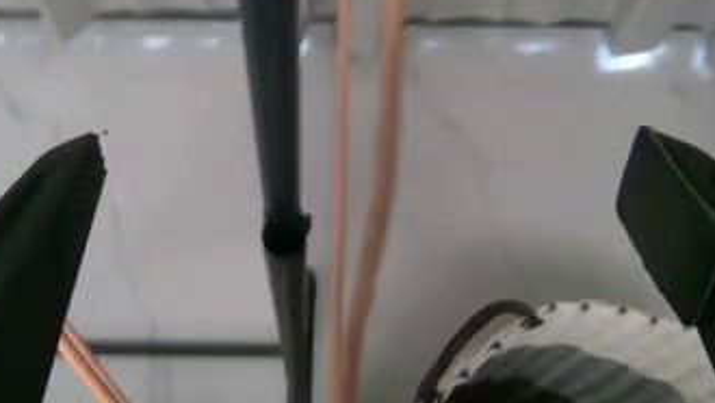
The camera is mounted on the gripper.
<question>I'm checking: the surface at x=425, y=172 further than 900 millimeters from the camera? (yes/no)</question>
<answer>Yes</answer>
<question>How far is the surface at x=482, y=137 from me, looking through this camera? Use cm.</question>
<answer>~129.3 centimeters</answer>
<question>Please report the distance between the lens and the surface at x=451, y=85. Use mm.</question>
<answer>~1325 millimeters</answer>
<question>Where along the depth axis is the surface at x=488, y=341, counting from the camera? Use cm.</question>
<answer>~65.5 centimeters</answer>
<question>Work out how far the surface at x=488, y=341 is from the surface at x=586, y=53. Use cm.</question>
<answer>~89.2 centimeters</answer>
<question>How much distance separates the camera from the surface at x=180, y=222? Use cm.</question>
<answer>~117.6 centimeters</answer>
